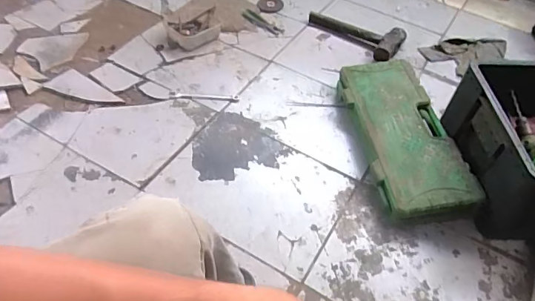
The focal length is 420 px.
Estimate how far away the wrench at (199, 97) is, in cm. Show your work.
Edges: (169, 95), (239, 99)
Real size across the view: about 19.3 cm
Size in pixels = sqrt((239 - 169)^2 + (99 - 95)^2) = 70 px
Depth = focal length * real size / size in pixels = 420 * 19.3 / 70 = 115.8 cm
